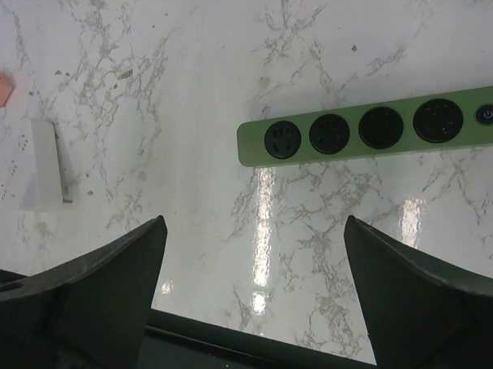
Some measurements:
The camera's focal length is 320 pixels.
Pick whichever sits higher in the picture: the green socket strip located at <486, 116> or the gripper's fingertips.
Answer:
The green socket strip located at <486, 116>.
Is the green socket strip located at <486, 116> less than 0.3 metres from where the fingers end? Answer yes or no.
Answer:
Yes.
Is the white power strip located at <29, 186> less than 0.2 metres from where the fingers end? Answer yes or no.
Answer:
No.
